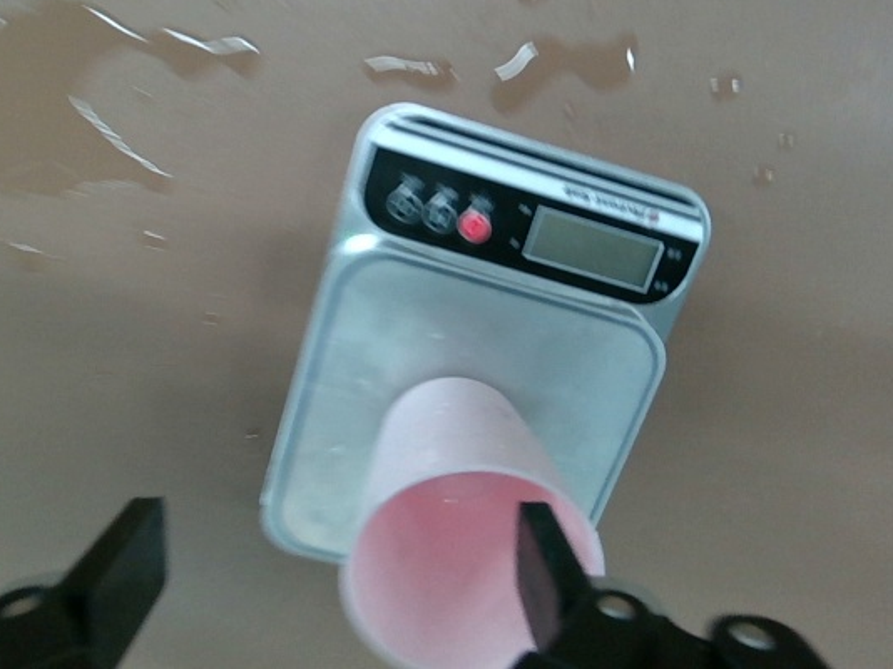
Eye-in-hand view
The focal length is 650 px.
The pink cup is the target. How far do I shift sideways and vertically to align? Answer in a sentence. The alignment correction needed for the pink cup in the gripper's frame is 16 mm to the right and 41 mm down.
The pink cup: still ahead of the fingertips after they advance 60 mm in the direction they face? no
